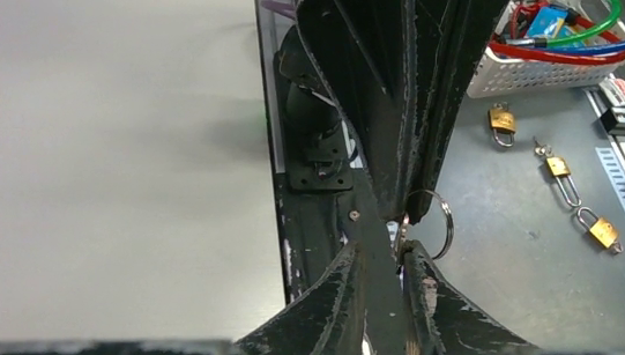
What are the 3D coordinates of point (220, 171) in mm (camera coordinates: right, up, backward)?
(-92, 6, -530)

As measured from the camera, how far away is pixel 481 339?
0.241 ft

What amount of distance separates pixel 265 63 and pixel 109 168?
22.1 cm

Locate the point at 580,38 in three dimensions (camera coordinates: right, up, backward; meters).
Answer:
(0.399, 0.208, -0.696)

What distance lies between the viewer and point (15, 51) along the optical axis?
56.0 centimetres

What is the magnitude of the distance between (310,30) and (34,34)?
0.51 metres

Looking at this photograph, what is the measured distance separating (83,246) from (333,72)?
0.37 meters

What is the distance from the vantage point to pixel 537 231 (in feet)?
1.87

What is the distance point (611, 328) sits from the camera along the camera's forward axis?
20.36 inches

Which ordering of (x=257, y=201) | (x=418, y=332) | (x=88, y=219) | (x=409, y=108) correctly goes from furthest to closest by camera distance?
(x=257, y=201)
(x=88, y=219)
(x=409, y=108)
(x=418, y=332)

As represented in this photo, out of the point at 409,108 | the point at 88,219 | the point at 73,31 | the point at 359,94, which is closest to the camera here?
the point at 409,108

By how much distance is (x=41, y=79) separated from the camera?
54.8cm

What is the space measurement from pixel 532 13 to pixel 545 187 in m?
0.31

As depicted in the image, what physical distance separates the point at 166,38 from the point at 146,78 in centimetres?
6.7

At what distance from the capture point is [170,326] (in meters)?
0.44

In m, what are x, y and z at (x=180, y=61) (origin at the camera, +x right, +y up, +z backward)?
(-0.147, 0.131, -0.600)

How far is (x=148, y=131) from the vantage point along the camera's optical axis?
54.0 centimetres

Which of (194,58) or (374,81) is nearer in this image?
(374,81)

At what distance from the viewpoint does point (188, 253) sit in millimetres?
478

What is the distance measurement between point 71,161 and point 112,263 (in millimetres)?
113

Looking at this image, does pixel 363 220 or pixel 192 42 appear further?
pixel 192 42

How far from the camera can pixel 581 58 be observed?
0.60 m

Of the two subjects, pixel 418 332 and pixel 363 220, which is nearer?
pixel 418 332
